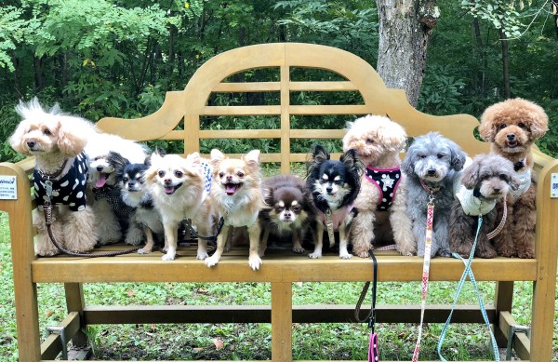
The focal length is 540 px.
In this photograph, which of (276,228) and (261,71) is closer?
(276,228)

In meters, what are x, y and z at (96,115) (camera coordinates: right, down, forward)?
(-2.89, -1.03, 8.52)

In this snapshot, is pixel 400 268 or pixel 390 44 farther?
pixel 390 44

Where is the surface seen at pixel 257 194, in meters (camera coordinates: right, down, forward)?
(-0.11, 0.07, 2.81)

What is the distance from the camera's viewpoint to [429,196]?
2982 mm

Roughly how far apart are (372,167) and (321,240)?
58 centimetres

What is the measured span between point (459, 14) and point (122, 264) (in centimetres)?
890

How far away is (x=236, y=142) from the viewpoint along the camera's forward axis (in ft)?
26.7

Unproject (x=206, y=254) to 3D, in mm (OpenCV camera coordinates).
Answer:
(-398, 406, 2971)

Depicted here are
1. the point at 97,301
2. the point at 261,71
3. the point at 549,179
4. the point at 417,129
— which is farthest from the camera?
the point at 261,71

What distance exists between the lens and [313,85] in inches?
150

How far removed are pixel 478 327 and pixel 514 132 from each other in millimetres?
2035

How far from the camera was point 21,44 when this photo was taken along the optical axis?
859cm

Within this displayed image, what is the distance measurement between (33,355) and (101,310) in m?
0.92

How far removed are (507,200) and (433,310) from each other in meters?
1.22

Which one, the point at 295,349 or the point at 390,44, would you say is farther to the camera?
the point at 390,44

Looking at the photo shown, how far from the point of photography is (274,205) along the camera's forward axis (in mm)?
2918

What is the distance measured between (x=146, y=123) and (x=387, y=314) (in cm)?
217

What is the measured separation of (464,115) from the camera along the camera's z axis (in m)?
3.66

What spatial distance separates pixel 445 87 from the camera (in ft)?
29.8

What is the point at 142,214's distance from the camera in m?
3.21

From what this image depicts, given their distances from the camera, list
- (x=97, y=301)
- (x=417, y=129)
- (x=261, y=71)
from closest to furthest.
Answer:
(x=417, y=129), (x=97, y=301), (x=261, y=71)

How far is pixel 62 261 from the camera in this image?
2873mm
